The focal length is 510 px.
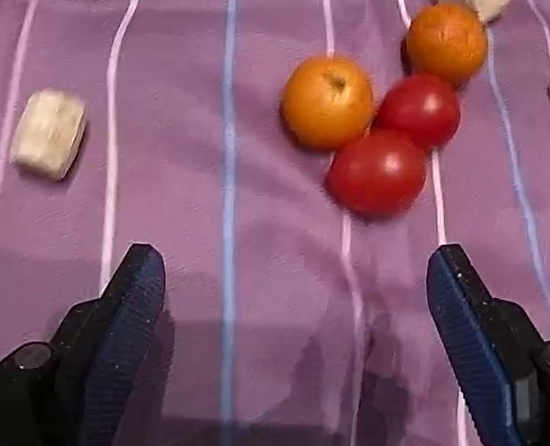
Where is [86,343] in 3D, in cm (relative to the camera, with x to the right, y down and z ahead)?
(-3.3, 2.3, 8.6)

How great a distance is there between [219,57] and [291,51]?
0.101ft

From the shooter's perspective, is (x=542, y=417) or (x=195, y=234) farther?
(x=195, y=234)

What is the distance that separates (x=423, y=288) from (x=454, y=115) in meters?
0.066

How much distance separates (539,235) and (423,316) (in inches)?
2.76

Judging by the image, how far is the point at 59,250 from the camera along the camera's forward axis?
0.167 meters

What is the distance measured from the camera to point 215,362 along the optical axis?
0.166 metres

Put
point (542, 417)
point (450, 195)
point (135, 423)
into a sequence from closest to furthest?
point (542, 417) → point (135, 423) → point (450, 195)

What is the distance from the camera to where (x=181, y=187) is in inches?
7.09

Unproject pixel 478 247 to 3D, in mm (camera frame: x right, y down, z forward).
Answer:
(81, 12, 193)

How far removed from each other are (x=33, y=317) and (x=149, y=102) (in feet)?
0.296

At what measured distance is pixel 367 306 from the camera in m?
0.174

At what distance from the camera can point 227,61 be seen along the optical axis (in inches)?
7.70

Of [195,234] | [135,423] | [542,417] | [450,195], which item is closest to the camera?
[542,417]

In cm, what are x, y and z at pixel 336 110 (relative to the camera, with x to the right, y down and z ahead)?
(2.1, -3.9, 17.4)

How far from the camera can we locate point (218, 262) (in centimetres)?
17.5

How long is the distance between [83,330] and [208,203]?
0.313ft

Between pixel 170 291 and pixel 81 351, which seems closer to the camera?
pixel 81 351

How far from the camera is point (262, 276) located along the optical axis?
0.176 metres

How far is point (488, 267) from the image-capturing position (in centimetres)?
19.1

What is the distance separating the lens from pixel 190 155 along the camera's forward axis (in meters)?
0.183

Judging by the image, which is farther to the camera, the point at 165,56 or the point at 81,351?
the point at 165,56

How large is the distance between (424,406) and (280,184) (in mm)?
96
